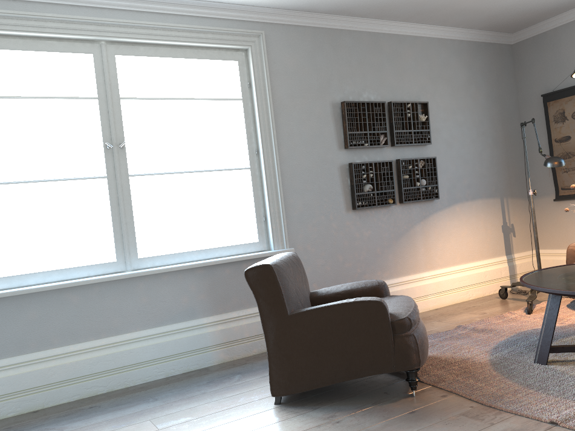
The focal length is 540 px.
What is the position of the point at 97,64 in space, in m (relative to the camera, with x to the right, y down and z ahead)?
(-1.34, -1.06, 3.77)

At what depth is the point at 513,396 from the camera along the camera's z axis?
2696 mm

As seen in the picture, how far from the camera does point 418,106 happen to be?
204 inches

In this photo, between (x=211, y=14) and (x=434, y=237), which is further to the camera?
(x=434, y=237)

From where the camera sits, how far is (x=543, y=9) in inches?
204

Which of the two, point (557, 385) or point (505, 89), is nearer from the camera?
point (557, 385)

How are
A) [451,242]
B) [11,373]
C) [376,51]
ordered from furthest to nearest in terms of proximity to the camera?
[451,242] → [376,51] → [11,373]

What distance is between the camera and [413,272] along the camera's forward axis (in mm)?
5068

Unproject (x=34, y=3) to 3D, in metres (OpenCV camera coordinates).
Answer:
(-1.68, -1.41, 3.55)

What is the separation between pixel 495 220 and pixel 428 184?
106cm

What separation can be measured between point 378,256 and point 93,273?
2470mm

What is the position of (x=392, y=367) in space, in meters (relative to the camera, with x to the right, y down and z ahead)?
(0.55, 0.80, 2.83)

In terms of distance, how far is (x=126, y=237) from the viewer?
12.4 feet

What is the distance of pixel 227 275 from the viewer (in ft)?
13.5

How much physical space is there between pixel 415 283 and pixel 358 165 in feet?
4.13

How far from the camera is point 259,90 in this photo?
14.2 ft

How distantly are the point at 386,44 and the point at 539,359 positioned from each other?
3165 millimetres

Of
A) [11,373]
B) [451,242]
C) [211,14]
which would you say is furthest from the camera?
[451,242]

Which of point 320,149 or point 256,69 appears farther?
point 320,149

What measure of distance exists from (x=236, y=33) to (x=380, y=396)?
292cm

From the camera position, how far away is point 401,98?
512cm

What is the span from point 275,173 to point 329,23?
57.6 inches

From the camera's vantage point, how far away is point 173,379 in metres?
3.73
